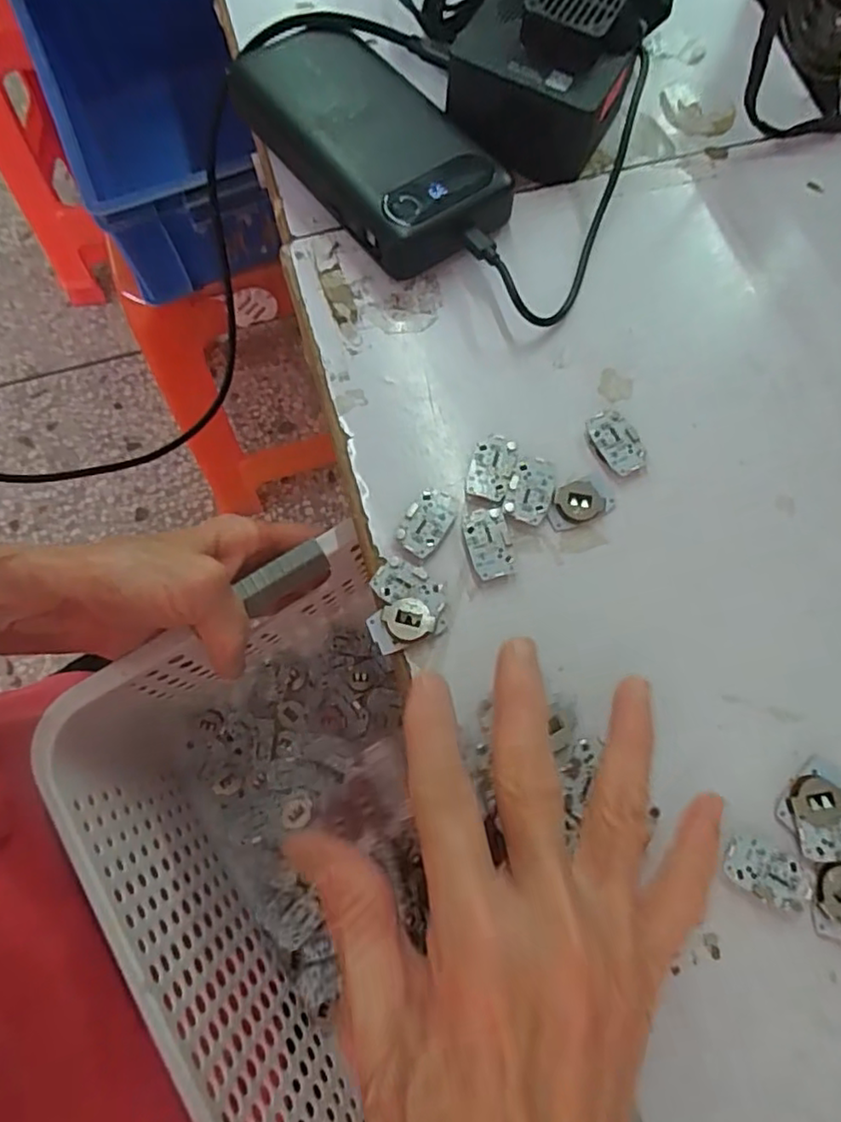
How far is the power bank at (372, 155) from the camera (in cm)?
31.2
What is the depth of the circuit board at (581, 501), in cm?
26.4
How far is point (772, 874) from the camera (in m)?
0.22
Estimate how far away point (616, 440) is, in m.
0.27
